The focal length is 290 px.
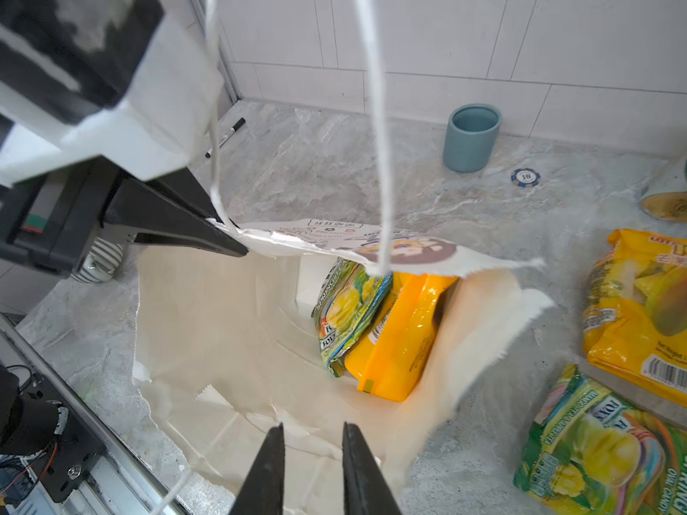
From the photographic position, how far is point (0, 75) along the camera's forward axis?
0.06 meters

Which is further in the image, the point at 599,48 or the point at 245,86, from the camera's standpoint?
the point at 245,86

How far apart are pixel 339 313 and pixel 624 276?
313mm

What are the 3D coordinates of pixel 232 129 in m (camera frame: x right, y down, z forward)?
(-0.288, -0.302, 0.729)

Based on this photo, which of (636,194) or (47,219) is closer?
(47,219)

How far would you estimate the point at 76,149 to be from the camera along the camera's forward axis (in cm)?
7.7

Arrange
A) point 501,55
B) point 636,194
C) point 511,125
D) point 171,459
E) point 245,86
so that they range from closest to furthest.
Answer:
point 171,459 < point 636,194 < point 501,55 < point 511,125 < point 245,86

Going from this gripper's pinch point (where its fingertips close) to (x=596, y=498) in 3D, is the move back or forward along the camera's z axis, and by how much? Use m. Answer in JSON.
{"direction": "forward", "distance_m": 0.176}

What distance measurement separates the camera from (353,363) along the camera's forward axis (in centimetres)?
30.4

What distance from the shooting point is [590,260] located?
0.42 metres

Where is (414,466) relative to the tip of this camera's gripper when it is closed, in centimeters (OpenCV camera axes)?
(8.7, 15.6, 22.0)

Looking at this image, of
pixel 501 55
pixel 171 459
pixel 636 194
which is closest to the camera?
pixel 171 459

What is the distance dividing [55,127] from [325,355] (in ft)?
1.00

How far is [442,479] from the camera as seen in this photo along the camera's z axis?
0.992 feet

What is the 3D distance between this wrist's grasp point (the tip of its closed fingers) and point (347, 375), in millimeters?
254

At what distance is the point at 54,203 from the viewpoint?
4.40 inches

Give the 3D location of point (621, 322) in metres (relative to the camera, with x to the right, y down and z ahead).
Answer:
(0.287, 0.065, 0.332)

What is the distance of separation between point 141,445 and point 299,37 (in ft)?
2.52

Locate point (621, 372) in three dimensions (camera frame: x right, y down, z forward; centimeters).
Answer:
(27.6, 10.9, 31.6)

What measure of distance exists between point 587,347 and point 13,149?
475mm

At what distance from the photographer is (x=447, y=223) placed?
48.5 centimetres

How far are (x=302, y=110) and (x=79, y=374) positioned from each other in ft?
2.25

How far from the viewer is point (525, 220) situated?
0.47 m

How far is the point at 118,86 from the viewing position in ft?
0.22

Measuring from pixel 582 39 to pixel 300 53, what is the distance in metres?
0.51

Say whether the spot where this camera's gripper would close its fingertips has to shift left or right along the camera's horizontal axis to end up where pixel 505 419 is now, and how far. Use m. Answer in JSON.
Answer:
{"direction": "right", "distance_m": 0.188}
